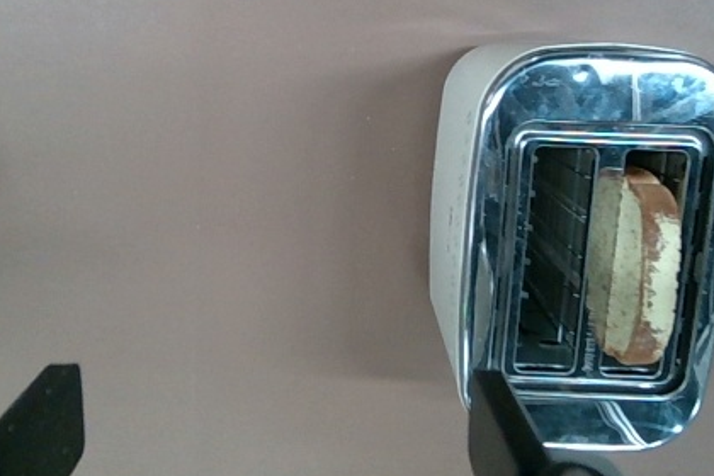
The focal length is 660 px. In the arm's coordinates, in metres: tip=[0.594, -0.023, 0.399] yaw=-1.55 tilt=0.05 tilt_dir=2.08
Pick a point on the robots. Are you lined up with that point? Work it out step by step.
Robots: at (33, 454)
Going straight down, the gripper lands at: (329, 148)
Gap right in the picture ~ -0.043 m
Gap up in the picture ~ 0.007 m (as if seen from straight overhead; perspective puts the point's pixel below the landing spot)
Picture right, in the arm's axes = (cos(yaw), sin(yaw)) = (cos(-1.55), sin(-1.55)) = (0.021, -1.000)
Picture up, in the arm's axes = (-sin(yaw), cos(yaw)) = (1.000, 0.021)
Move = gap right * picture right + gap up * picture up = -0.043 * (0.021, -1.000) + 0.007 * (1.000, 0.021) = (0.006, 0.043) m
Target = tip + move = (0.594, -0.023) + (0.006, 0.043) = (0.600, 0.020) m
Distance to move = sqrt(0.006**2 + 0.043**2) = 0.043 m
Lined up (within 0.02 m)? 0.043 >= 0.02, so no
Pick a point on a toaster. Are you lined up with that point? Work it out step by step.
Toaster: at (466, 226)
Going straight down, the gripper lands at: (329, 148)
Gap right in the picture ~ 0.087 m
Gap up in the picture ~ -0.022 m
Picture right, in the arm's axes = (cos(yaw), sin(yaw)) = (cos(-1.55), sin(-1.55)) = (0.021, -1.000)
Picture up, in the arm's axes = (-sin(yaw), cos(yaw)) = (1.000, 0.021)
Move = gap right * picture right + gap up * picture up = 0.087 * (0.021, -1.000) + (-0.022) * (1.000, 0.021) = (-0.020, -0.087) m
Target = tip + move = (0.594, -0.023) + (-0.020, -0.087) = (0.574, -0.110) m
Distance to move = sqrt((-0.020)**2 + (-0.087)**2) = 0.089 m
Lined up (within 0.02 m)? 0.089 >= 0.02, so no
